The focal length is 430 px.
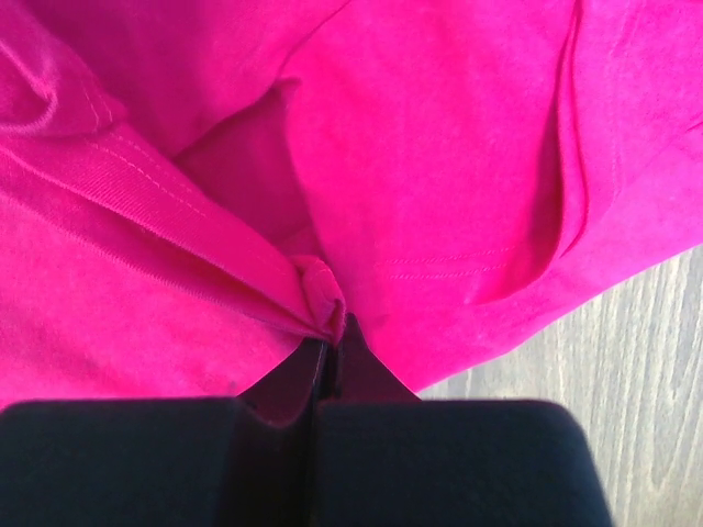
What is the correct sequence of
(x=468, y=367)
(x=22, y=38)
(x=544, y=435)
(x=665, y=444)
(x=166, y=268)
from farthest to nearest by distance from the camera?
(x=665, y=444) → (x=468, y=367) → (x=166, y=268) → (x=22, y=38) → (x=544, y=435)

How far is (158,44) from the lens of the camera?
133 mm

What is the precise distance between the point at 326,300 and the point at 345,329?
0.011 m

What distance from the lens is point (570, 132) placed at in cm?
16.2

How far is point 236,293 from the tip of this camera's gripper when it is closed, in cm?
3.9

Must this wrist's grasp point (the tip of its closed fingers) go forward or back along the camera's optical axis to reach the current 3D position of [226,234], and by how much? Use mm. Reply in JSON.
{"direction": "back", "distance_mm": 30}

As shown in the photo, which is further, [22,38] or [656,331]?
[656,331]

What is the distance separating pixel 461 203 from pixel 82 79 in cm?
12.8

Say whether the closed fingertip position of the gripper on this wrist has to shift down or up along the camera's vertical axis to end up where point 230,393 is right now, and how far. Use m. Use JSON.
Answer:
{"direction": "down", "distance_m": 0.031}

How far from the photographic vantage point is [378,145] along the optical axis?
0.509 feet

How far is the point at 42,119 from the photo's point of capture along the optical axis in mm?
96

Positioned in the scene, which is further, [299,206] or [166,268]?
[299,206]

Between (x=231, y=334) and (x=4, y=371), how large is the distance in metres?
0.082

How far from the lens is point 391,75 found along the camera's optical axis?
148 millimetres

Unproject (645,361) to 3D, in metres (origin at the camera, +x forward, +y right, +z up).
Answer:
(0.218, 0.148, -0.049)

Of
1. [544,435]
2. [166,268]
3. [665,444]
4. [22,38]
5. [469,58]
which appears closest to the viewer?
[544,435]

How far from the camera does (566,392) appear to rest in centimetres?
21.8

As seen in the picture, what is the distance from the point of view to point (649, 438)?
238mm

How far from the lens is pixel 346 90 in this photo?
5.79 inches

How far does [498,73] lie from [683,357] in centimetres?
17.9

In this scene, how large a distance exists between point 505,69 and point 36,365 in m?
0.201

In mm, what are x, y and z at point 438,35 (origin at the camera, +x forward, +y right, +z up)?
(145, 29, 78)

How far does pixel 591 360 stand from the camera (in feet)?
0.698

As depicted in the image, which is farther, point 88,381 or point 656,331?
point 656,331

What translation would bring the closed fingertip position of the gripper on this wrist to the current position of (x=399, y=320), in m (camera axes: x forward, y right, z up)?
(0.031, 0.025, -0.003)

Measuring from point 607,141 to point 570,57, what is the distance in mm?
37

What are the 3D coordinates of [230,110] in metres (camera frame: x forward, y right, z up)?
(0.139, -0.040, 0.050)
